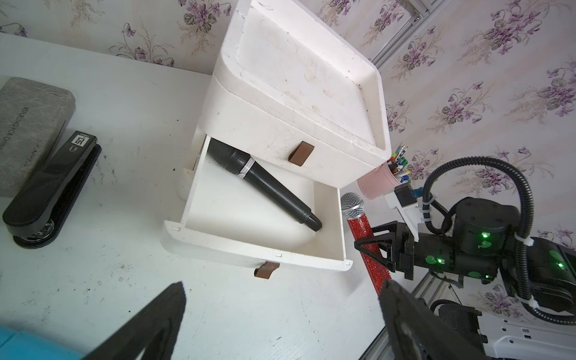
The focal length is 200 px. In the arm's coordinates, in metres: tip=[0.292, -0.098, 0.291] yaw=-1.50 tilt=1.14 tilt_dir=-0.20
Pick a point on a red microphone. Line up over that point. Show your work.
Red microphone: pixel (351, 201)
Going straight down, the gripper lands at: (189, 313)
Offset right in the picture ≈ 0.257 m
Offset up in the picture ≈ 0.186 m
Picture right, in the arm's axes = (cos(yaw), sin(yaw)) = (cos(-1.50), sin(-1.50)) = (0.071, -0.997)
Picture up, in the arm's axes = (-sin(yaw), cos(yaw)) = (0.997, 0.071)
Move = offset right × picture right + offset up × picture up = 0.257 × (0.071, -0.997) + 0.186 × (0.997, 0.071) = (0.204, -0.243) m
New position = tip + move = (0.292, -0.098) + (0.204, -0.243) = (0.496, -0.341) m
Length of the move = √(0.204² + (-0.243)²) = 0.317 m
Already lined up (within 0.02 m)? 0.317 ≥ 0.02, so no
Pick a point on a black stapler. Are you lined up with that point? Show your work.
Black stapler: pixel (46, 195)
Going straight down, the gripper lands at: (189, 313)
Offset right in the picture ≈ -0.189 m
Offset up in the picture ≈ 0.104 m
Picture right, in the arm's axes = (cos(yaw), sin(yaw)) = (cos(-1.50), sin(-1.50)) = (0.071, -0.997)
Picture up, in the arm's axes = (-sin(yaw), cos(yaw)) = (0.997, 0.071)
Move = offset right × picture right + offset up × picture up = -0.189 × (0.071, -0.997) + 0.104 × (0.997, 0.071) = (0.090, 0.196) m
New position = tip + move = (0.292, -0.098) + (0.090, 0.196) = (0.382, 0.098) m
Length of the move = √(0.090² + 0.196²) = 0.216 m
Lined up (within 0.02 m)? 0.216 ≥ 0.02, so no
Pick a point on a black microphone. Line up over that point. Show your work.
Black microphone: pixel (235, 160)
Going straight down, the gripper lands at: (189, 313)
Offset right in the picture ≈ 0.000 m
Offset up in the picture ≈ 0.174 m
Picture right, in the arm's axes = (cos(yaw), sin(yaw)) = (cos(-1.50), sin(-1.50)) = (0.071, -0.997)
Picture up, in the arm's axes = (-sin(yaw), cos(yaw)) = (0.997, 0.071)
Move = offset right × picture right + offset up × picture up = 0.000 × (0.071, -0.997) + 0.174 × (0.997, 0.071) = (0.173, 0.012) m
New position = tip + move = (0.292, -0.098) + (0.173, 0.012) = (0.465, -0.086) m
Length of the move = √(0.173² + 0.012²) = 0.173 m
Already lined up (within 0.02 m)? 0.173 ≥ 0.02, so no
